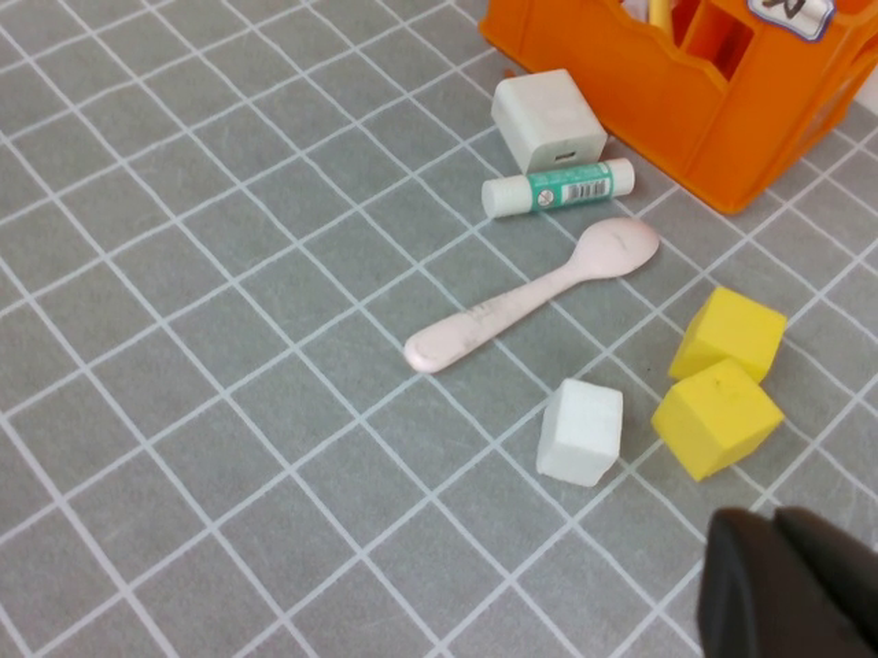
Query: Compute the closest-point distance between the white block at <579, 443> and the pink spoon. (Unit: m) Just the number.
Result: 0.05
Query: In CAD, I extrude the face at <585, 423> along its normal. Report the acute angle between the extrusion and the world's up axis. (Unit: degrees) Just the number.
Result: 1
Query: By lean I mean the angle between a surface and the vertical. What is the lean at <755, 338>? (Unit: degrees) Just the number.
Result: 89
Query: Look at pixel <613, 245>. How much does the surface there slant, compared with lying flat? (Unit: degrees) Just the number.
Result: 7
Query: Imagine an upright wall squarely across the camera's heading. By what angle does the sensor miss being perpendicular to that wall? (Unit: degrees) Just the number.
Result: 33
